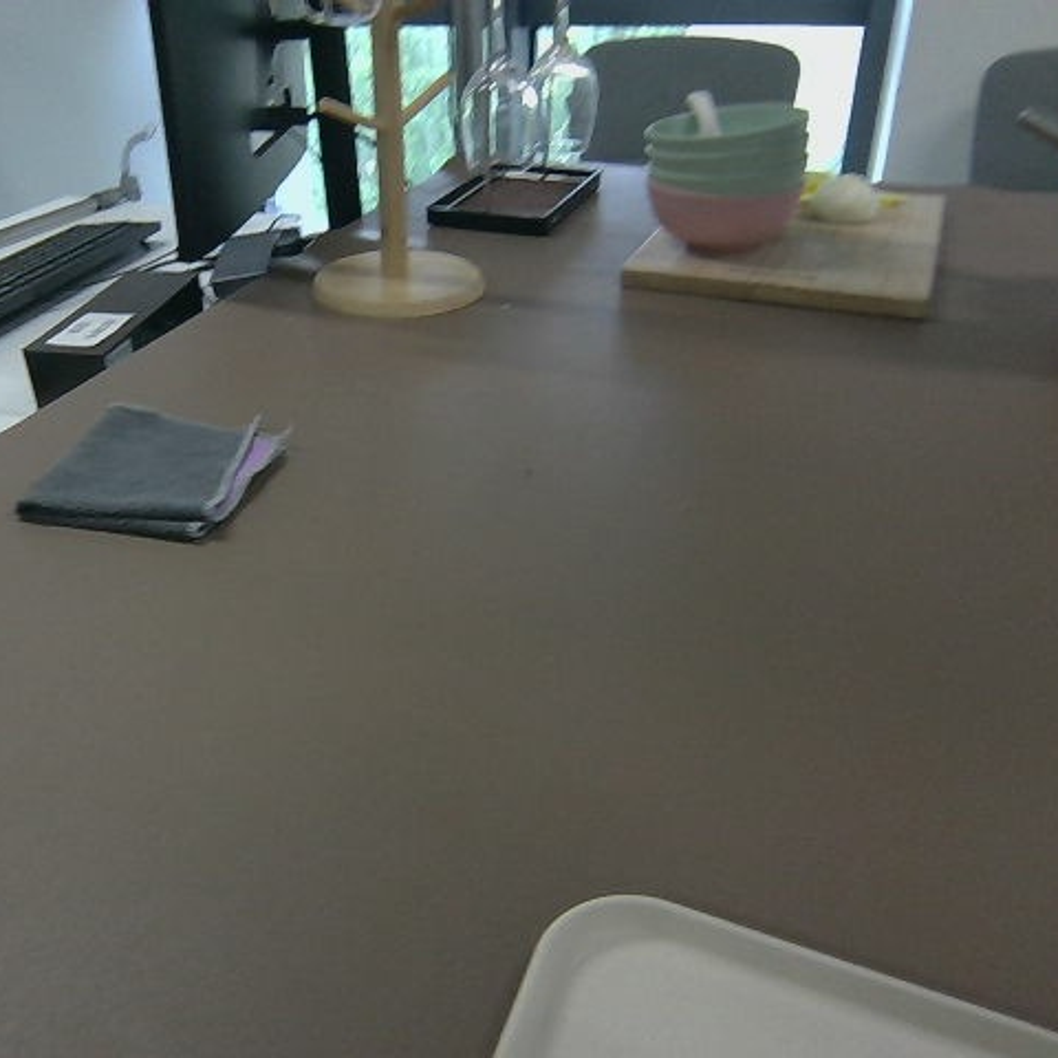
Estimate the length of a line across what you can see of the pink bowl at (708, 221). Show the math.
Real size ≈ 10.7 cm
Edges: (656, 215), (788, 222)
Size in pixels = √((788 − 656)² + (222 − 215)²) = 132 px
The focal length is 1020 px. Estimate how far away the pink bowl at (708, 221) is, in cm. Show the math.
Distance from the camera = focal length × real size / size in pixels = 1020 × 10.7 / 132 = 82.7 cm
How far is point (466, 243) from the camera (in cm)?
97.4
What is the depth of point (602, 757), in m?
0.41
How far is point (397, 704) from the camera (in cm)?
43.6
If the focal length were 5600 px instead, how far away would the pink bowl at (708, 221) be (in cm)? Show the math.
Distance from the camera = focal length × real size / size in pixels = 5600 × 10.7 / 132 = 453.9 cm
